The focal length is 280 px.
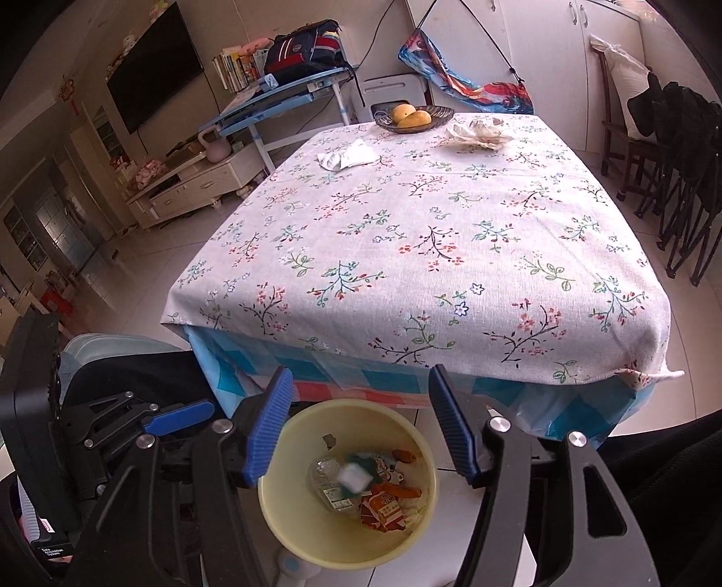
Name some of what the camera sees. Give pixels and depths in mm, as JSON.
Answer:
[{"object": "crumpled paper wad", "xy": [476, 133], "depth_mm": 298}, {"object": "flowered table", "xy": [429, 253], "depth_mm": 202}, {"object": "bin", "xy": [289, 533], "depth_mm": 237}, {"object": "crumpled white tissue", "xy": [348, 156], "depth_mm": 357}, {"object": "low cabinet", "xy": [194, 185], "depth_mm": 1540}, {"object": "blue desk", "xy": [280, 95], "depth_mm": 922}]

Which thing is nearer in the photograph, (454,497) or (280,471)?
(280,471)

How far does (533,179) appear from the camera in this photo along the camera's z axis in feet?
0.778

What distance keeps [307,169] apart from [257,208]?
0.113 m

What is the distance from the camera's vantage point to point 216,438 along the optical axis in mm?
67

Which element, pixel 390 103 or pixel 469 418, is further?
pixel 390 103

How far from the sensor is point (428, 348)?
18.1 centimetres

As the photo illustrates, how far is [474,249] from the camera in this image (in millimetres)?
192

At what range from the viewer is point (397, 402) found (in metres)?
0.344

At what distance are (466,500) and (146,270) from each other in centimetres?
216.4

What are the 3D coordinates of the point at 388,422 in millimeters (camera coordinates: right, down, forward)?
(34, 144, 315)

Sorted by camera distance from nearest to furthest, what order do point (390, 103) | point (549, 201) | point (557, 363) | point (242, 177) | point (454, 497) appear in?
point (557, 363) < point (549, 201) < point (454, 497) < point (390, 103) < point (242, 177)

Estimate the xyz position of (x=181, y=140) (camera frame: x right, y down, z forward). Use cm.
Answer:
(-146.7, -133.3, 162.2)

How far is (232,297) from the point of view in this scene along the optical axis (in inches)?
9.27

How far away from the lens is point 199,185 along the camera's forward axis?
1.530 metres

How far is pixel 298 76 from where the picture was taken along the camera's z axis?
0.853 meters

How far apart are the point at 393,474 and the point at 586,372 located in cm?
37.3

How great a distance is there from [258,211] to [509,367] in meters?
0.344
